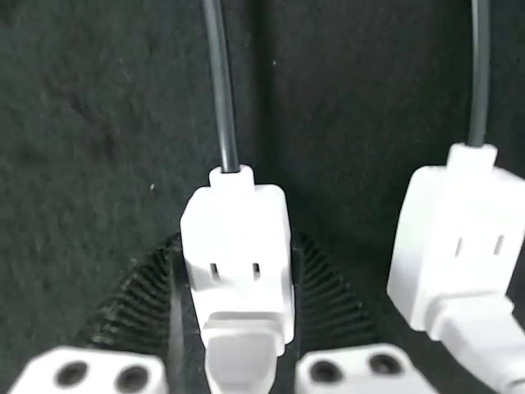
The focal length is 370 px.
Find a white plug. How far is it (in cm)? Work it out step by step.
Location: (234, 222)
Opposite edges: (190, 285), (290, 276)
Span in pixels = sqrt((290 - 190)^2 + (285 - 276)^2) = 100 px
Real span ≈ 2.9 cm
Depth = focal length * real span / span in pixels = 370 * 2.9 / 100 = 10.7 cm
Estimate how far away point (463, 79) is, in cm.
11.5
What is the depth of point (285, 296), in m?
0.108
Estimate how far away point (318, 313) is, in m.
0.092
